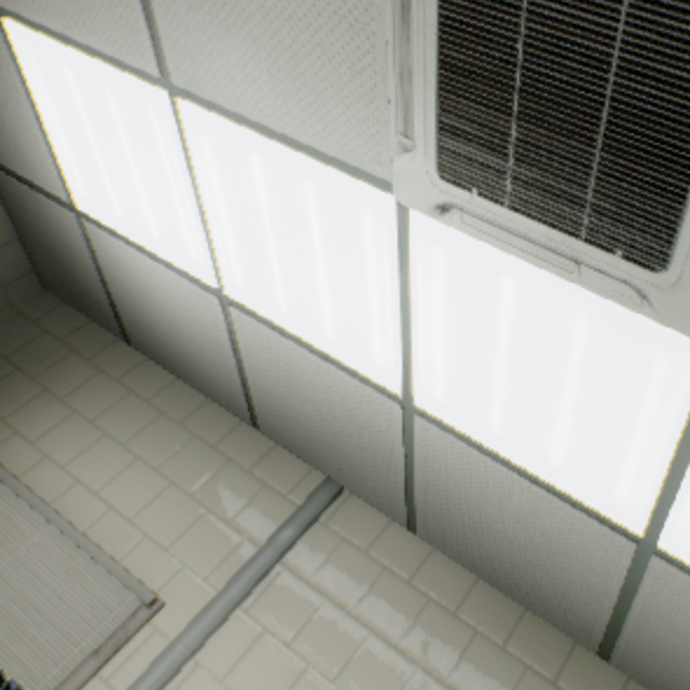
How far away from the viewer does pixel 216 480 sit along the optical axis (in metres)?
3.98

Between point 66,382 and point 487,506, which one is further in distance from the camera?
point 66,382

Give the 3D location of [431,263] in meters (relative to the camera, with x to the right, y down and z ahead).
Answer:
(0.27, -0.26, 2.27)

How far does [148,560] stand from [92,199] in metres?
1.66

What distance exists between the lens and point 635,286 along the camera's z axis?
5.52 feet

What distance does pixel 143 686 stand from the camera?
332 cm

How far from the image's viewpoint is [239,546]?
12.2ft

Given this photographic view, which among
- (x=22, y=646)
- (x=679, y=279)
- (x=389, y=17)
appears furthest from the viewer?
(x=22, y=646)

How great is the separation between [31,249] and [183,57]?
99.9 inches

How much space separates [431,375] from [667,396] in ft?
3.03

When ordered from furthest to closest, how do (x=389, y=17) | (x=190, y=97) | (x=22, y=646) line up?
(x=22, y=646)
(x=190, y=97)
(x=389, y=17)

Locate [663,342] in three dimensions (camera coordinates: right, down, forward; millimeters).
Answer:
(822, -5, 1826)

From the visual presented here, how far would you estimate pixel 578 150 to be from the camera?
1553 millimetres

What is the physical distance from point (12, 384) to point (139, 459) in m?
0.93

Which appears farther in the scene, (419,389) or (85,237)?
(85,237)

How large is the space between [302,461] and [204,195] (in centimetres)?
159

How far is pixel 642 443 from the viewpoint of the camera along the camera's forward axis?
6.97 feet

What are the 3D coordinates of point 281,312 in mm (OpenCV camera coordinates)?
(-230, -146, 3123)

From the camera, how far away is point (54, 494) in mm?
4028

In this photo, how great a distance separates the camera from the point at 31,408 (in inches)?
173

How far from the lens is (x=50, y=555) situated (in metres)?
3.75

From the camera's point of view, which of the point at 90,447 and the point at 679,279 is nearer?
the point at 679,279

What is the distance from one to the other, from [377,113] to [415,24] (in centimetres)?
39
